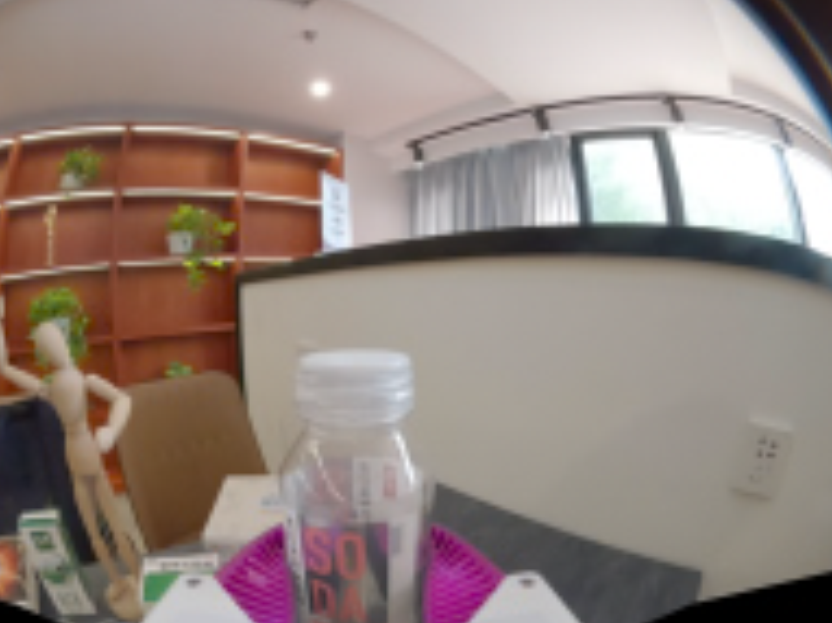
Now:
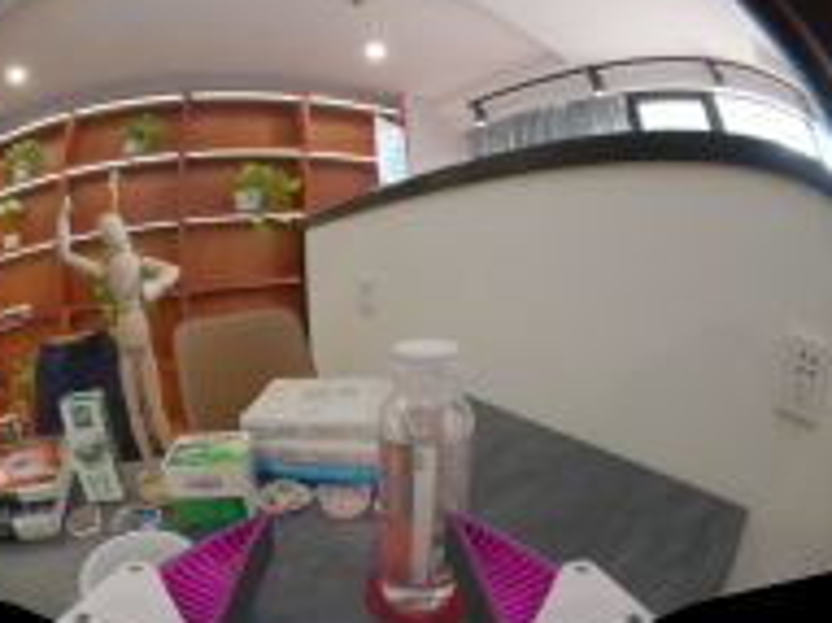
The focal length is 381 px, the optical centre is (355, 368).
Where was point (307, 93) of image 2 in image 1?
[246, 131]
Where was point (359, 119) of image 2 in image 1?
[296, 159]
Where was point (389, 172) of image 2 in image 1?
[334, 232]
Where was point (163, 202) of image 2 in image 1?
[97, 242]
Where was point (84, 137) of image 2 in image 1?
[26, 166]
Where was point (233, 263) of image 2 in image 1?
[164, 308]
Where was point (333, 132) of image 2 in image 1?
[269, 173]
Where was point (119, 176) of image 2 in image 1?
[56, 211]
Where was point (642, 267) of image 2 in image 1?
[606, 363]
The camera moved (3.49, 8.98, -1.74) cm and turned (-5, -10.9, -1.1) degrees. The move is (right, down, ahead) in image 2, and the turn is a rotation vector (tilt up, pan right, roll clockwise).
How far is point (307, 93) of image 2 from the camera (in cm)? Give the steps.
Same point in image 1: (246, 131)
Lens distortion: too large to triangulate
Estimated depth: about 200.7 cm
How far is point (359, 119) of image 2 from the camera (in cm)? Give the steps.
Same point in image 1: (296, 159)
Lens distortion: too large to triangulate
Estimated depth: about 239.9 cm
